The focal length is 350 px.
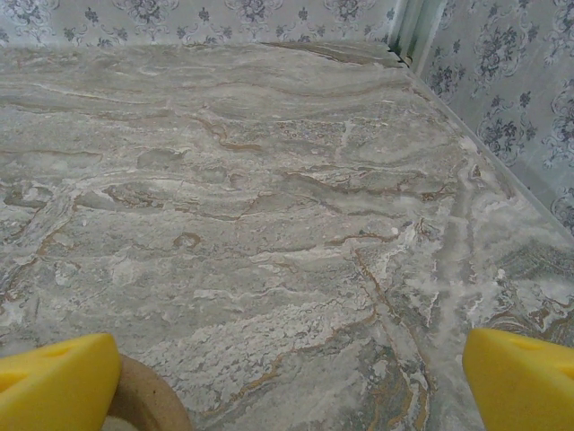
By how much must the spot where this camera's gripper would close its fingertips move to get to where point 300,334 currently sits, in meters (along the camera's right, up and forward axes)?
(0.005, -0.021, 0.074)

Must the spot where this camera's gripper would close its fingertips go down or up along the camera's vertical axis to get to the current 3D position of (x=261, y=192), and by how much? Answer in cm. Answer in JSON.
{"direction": "up", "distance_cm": 5.1}

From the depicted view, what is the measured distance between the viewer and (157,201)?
217 mm

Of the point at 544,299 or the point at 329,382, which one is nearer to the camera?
the point at 329,382

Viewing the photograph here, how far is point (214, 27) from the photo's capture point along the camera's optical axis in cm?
40.3

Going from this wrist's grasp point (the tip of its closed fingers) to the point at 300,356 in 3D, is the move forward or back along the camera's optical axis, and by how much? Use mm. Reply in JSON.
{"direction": "forward", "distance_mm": 67}

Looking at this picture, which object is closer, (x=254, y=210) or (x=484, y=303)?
(x=484, y=303)

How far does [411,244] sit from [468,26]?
304mm

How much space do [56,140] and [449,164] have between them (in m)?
0.290

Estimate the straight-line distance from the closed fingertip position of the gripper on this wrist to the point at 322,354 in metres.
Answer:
0.076

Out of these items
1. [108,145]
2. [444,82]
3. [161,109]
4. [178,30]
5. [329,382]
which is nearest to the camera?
[329,382]

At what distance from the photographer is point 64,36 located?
1.225ft

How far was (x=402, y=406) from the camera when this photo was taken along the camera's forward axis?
14.9 cm

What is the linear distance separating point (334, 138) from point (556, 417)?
0.767 feet

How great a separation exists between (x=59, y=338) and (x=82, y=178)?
4.32 inches

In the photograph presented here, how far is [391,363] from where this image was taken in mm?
161

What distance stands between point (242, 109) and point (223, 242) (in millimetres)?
139

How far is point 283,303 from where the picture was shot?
177 millimetres

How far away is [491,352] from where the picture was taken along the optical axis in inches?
3.24

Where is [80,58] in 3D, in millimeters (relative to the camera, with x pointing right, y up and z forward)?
(-199, 150, 331)

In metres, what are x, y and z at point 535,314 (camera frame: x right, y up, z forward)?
(0.131, -0.052, 0.184)

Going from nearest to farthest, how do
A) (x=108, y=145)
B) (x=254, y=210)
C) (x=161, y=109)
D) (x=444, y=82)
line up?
(x=254, y=210), (x=108, y=145), (x=161, y=109), (x=444, y=82)

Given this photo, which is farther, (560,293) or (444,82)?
(444,82)

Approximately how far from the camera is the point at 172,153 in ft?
0.817

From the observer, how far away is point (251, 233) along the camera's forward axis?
0.206 metres

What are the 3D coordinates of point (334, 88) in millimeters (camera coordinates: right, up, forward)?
(44, 120, 330)

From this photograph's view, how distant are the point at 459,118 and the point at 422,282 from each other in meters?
0.289
